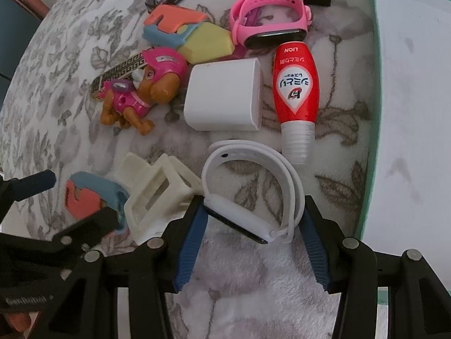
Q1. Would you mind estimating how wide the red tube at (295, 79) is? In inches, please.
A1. about 1.0 in

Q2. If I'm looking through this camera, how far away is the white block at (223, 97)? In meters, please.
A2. about 0.123 m

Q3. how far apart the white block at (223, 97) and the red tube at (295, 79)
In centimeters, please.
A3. about 4.3 cm

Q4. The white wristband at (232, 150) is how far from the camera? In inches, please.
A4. about 4.9 in

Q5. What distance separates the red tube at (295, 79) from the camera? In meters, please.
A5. about 0.123 m

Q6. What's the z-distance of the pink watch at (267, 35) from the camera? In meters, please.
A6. about 0.134 m

